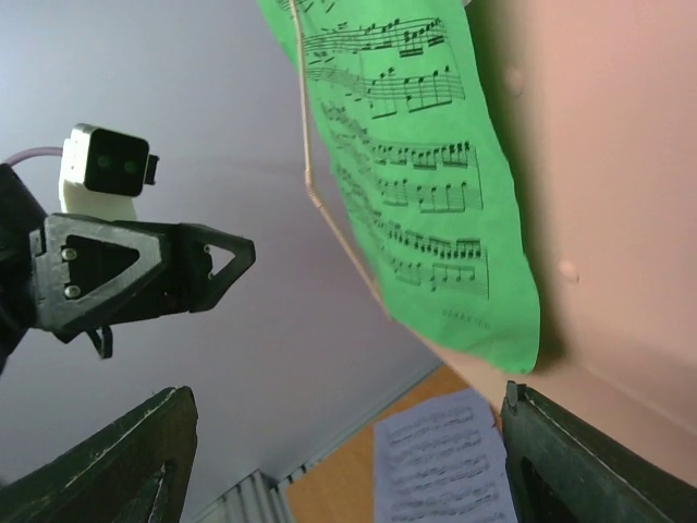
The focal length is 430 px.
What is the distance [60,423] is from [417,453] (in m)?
0.561

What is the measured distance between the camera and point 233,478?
2.625 feet

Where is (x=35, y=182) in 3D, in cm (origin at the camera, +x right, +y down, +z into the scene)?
(-40.1, -9.8, 54.7)

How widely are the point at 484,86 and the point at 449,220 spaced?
0.052 meters

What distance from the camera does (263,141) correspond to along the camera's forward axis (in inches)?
25.92

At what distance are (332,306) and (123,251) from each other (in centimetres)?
54.0

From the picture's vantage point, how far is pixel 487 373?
186 millimetres

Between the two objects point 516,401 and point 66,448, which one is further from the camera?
point 66,448

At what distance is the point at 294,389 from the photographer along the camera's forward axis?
796 mm

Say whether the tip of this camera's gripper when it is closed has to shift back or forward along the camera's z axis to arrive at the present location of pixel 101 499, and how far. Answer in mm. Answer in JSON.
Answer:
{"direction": "back", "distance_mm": 35}

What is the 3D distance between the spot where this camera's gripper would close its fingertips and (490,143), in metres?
0.087

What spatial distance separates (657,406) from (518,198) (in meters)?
0.081

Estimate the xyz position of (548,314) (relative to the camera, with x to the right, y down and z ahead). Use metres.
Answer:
(0.080, 0.022, 0.167)

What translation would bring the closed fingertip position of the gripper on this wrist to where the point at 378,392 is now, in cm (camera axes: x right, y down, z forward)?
(6.6, 23.9, 77.4)

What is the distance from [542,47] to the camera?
10.1cm

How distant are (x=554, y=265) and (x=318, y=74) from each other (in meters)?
0.173

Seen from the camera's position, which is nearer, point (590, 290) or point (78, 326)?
point (590, 290)

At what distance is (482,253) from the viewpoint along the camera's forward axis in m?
0.160

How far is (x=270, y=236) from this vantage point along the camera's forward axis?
704 millimetres

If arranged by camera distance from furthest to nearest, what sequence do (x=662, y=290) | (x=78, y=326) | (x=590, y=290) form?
(x=78, y=326), (x=590, y=290), (x=662, y=290)

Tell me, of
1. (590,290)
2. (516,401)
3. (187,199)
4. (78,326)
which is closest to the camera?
(516,401)

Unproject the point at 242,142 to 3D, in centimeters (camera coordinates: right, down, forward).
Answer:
(-15.6, -17.5, 64.6)

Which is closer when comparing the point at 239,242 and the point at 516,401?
the point at 516,401

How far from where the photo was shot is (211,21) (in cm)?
58.5

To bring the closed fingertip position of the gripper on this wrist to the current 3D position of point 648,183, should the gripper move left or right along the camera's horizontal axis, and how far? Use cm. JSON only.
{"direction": "right", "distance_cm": 6.8}

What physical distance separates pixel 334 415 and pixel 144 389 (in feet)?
1.163

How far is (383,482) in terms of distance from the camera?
66.4 cm
